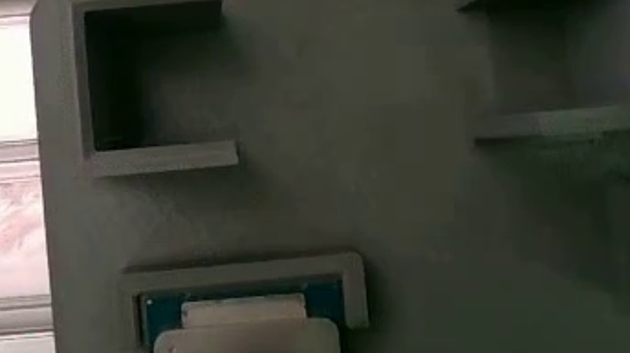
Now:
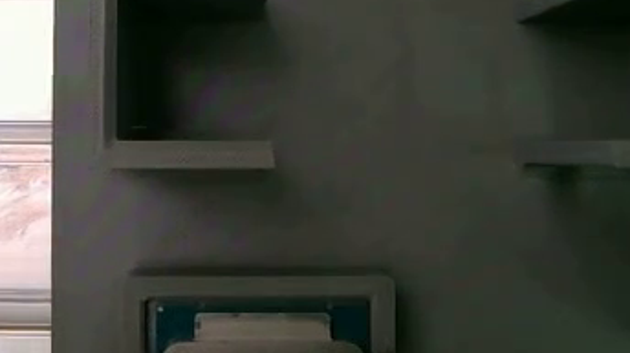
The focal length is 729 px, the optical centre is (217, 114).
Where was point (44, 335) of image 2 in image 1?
[48, 336]
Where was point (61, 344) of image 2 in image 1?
[63, 345]
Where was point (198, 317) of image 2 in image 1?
[184, 306]
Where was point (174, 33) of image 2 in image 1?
[143, 48]
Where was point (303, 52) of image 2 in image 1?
[262, 55]
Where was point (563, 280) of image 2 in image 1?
[519, 243]
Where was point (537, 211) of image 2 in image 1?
[490, 181]
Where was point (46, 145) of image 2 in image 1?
[34, 161]
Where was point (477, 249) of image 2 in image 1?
[438, 221]
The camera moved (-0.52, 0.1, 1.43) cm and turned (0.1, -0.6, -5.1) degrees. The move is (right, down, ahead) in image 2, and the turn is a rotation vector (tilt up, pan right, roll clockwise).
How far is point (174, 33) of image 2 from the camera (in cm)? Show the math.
Match in image 1: (143, 48)
Lens distortion: small
Corrected for the turn = (143, 48) rotated by (-0.1, 0.6, 5.1) degrees = (157, 43)
Parallax in x = 157 - 174 = -17 px
Pixels from centre = 157 - 217 = -60 px
Depth = (focal length * move right - pixels from centre * move ahead) / parallax = (729 * (-0.52) - (-60) * 1.43) / (-17) = (-379.08 - (-85.8)) / (-17) = -293.28 / (-17) = 17.3 cm
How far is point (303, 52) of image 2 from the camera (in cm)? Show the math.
Match in image 1: (262, 55)
Lens distortion: small
Corrected for the turn = (262, 55) rotated by (-0.1, 0.6, 5.1) degrees = (275, 61)
Parallax in x = 275 - 303 = -28 px
Pixels from centre = 275 - 217 = 58 px
Depth = (focal length * move right - pixels from centre * move ahead) / parallax = (729 * (-0.52) - 58 * 1.43) / (-28) = (-379.08 - 82.94) / (-28) = -462.02 / (-28) = 16.5 cm
